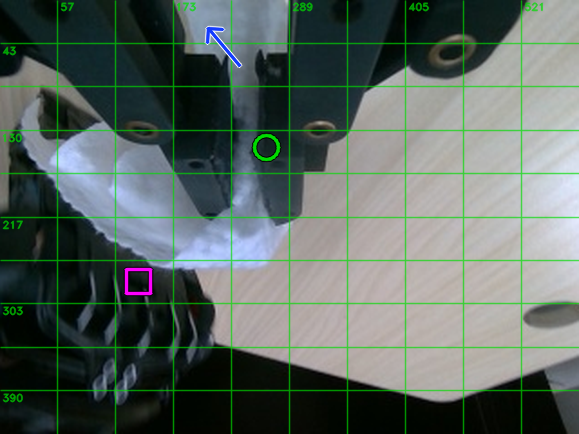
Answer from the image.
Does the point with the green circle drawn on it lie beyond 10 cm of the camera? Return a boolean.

False

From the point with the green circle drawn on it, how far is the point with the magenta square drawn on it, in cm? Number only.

5.5

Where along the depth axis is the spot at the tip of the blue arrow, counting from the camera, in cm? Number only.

8.8

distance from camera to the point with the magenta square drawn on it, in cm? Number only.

10.6

